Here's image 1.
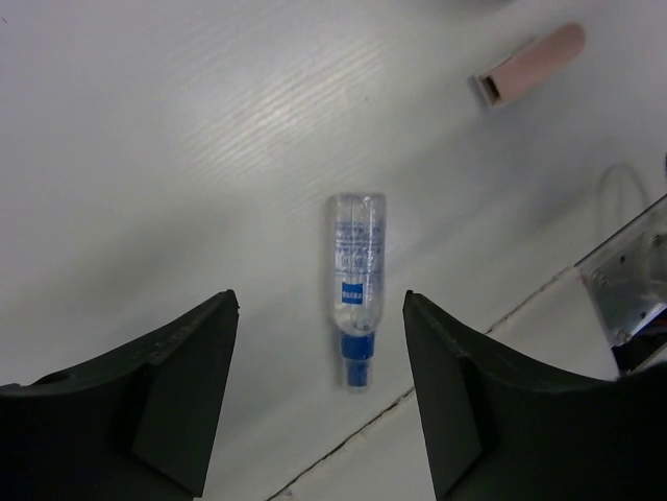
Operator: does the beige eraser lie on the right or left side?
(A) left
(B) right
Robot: B
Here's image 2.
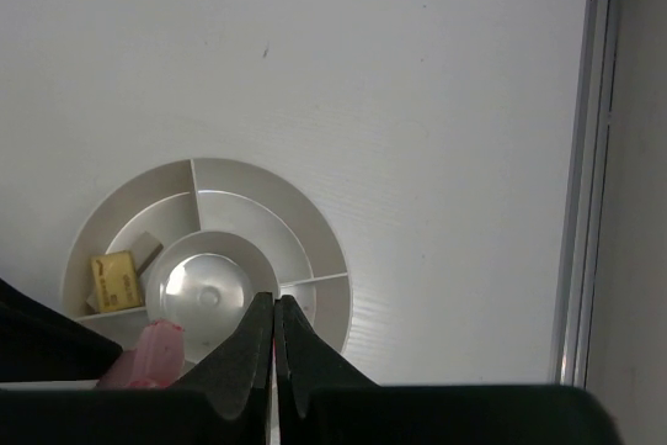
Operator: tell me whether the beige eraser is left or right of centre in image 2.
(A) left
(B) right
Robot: A
